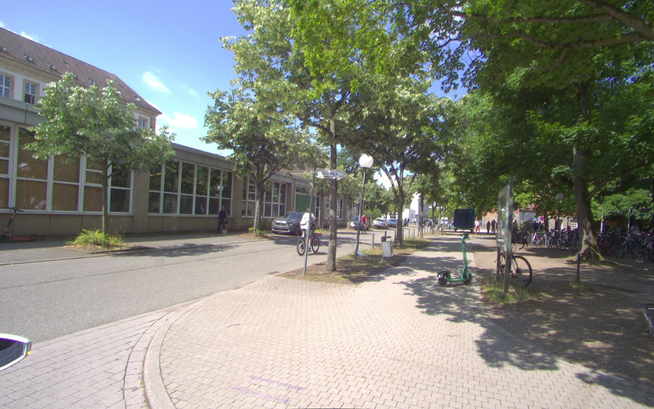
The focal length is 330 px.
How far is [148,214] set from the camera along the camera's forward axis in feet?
55.6

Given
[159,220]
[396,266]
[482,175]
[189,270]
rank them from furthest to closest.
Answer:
[482,175], [159,220], [396,266], [189,270]

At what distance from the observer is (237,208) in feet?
77.4

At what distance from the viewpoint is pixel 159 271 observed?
8.54 metres

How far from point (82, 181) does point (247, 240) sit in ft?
25.9

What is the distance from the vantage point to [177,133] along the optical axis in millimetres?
14338

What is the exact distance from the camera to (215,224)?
2201cm

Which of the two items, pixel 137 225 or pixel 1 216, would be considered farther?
pixel 137 225

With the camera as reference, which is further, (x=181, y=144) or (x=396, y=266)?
(x=181, y=144)

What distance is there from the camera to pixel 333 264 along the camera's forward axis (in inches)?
346

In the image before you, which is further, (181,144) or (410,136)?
(181,144)

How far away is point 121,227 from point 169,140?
522 centimetres

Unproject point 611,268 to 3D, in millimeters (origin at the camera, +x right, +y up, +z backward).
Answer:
(9640, -1883, -11360)

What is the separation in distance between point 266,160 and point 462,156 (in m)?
10.5

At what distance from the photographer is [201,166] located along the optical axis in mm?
22199

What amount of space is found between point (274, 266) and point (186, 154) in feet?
38.4

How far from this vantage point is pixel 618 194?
3595cm

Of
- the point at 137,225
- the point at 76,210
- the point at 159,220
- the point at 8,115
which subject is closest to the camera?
the point at 8,115

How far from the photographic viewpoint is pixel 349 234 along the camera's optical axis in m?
29.5

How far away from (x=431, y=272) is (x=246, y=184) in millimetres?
18385

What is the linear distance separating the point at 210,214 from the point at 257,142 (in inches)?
279

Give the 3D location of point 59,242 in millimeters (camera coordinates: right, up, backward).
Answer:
(-9865, -1129, -12291)

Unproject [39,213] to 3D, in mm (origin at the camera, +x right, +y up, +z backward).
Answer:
(-11135, -119, -12913)
